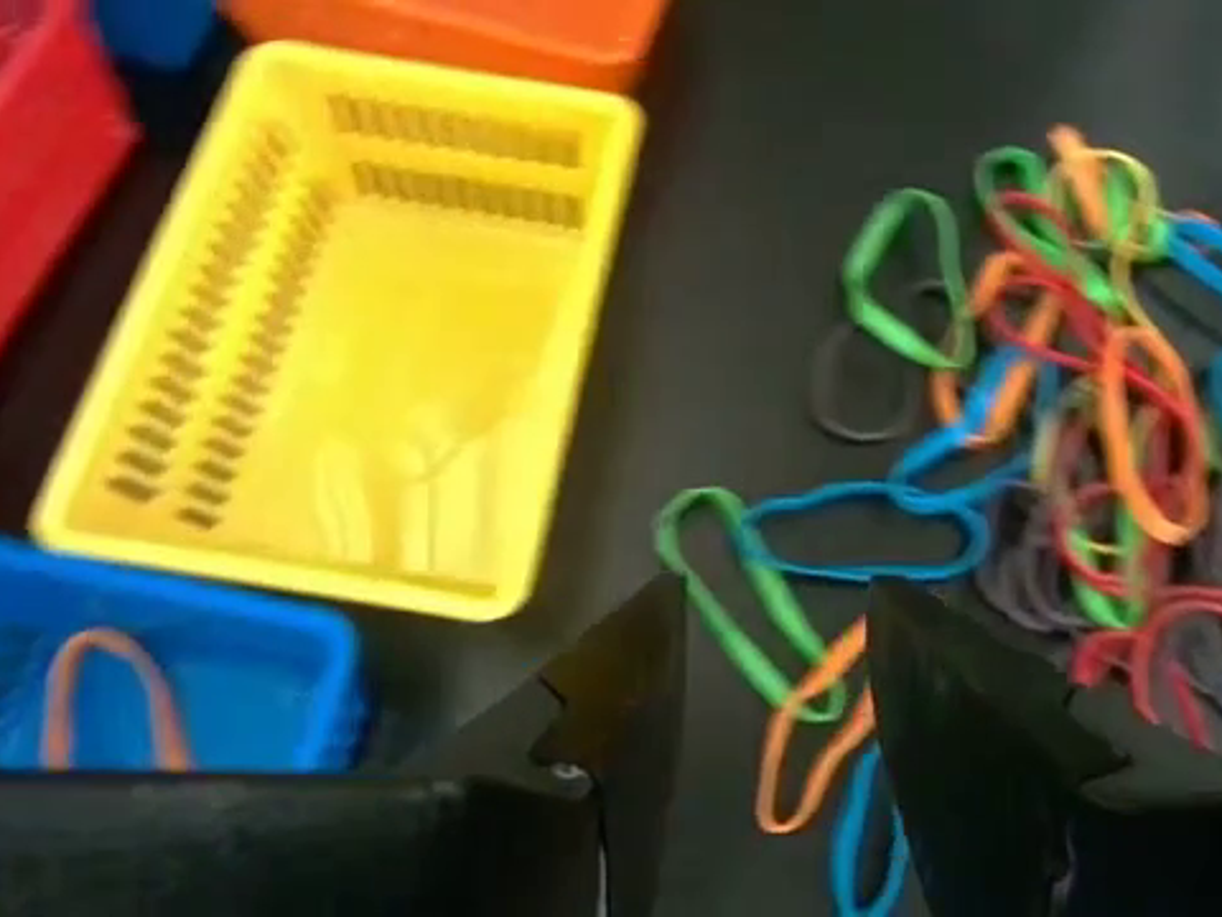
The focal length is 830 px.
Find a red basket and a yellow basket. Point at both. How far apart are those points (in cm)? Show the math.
Red basket: at (6, 123), depth ≈ 22.8 cm
Yellow basket: at (319, 436), depth ≈ 25.2 cm
Difference in the image plane ≈ 11.6 cm
Depth difference = 25.2 - 22.8 = 2.4 cm
Total distance = √(difference in the image plane² + depth difference²) = √(11.6² + 2.4²) = 11.8 cm
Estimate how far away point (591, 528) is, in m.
0.25
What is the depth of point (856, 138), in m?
0.31
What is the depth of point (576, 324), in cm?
21.1
